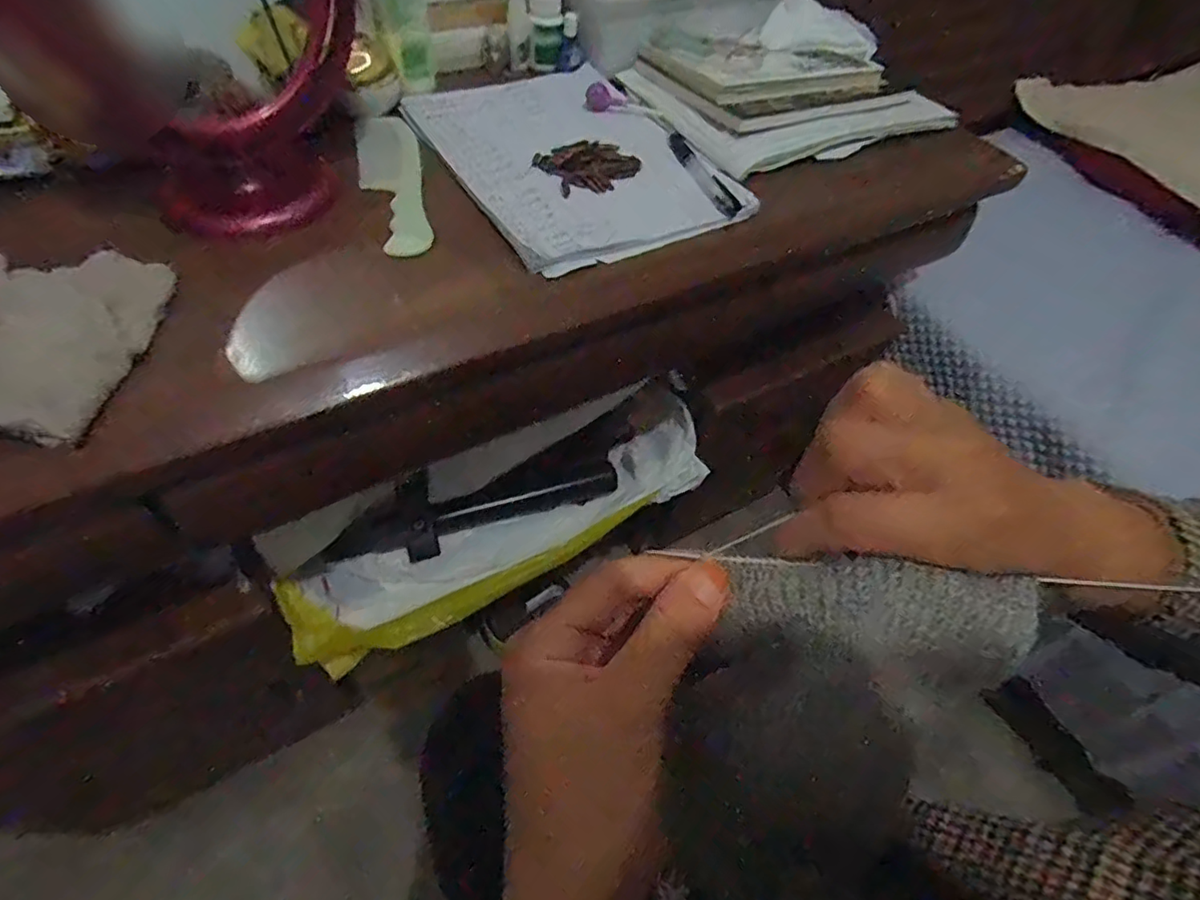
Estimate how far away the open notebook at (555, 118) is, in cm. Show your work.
Endpoints: (399, 107), (756, 212)
Real span ≈ 33.2 cm
Span in pixels = √((756 − 399)² + (212 − 107)²) = 372 px
Focal length ≈ 590 px
Depth = focal length × real span / span in pixels = 590 × 33.2 / 372 = 52.7 cm
